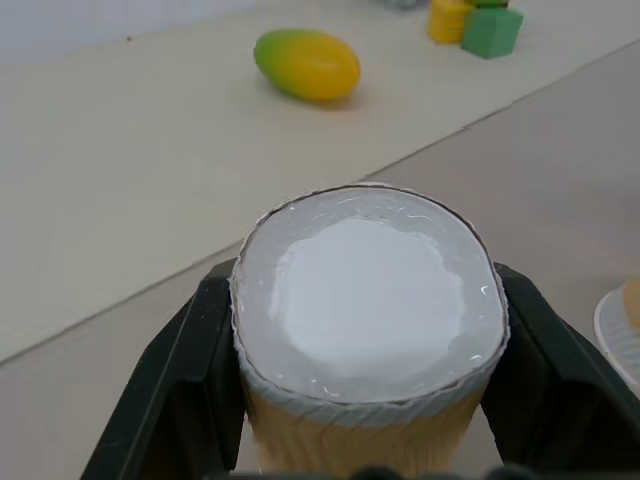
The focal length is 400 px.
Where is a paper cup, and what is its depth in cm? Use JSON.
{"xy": [354, 389], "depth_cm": 5.9}
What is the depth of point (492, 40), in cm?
40.6
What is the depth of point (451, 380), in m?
0.060
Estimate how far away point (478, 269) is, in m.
0.072
